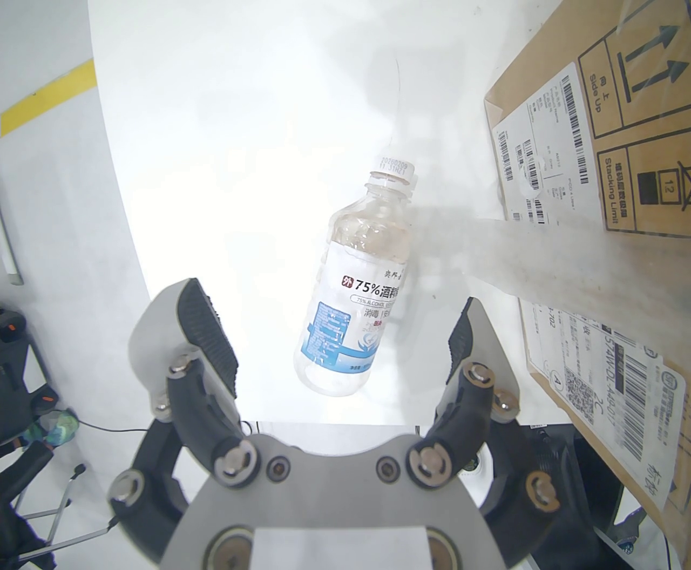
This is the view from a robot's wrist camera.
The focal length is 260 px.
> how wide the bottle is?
5.8 centimetres
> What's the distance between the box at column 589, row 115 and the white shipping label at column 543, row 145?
3.8 centimetres
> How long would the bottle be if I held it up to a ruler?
17.2 centimetres
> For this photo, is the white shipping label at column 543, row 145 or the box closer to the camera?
the box
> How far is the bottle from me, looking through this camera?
17.0 centimetres
